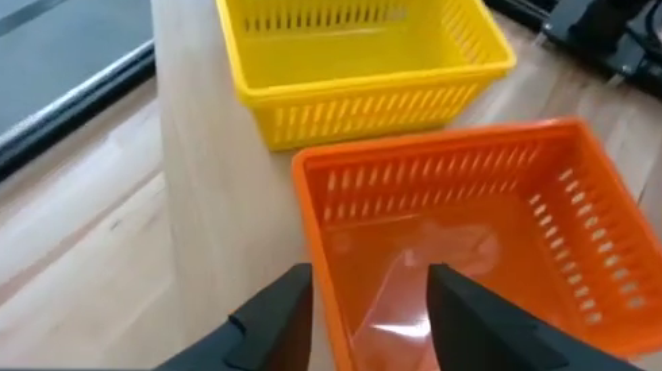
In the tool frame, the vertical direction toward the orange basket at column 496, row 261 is down.
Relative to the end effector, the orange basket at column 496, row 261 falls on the right.
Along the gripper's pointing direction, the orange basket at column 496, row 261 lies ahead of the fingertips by 0.139 metres.
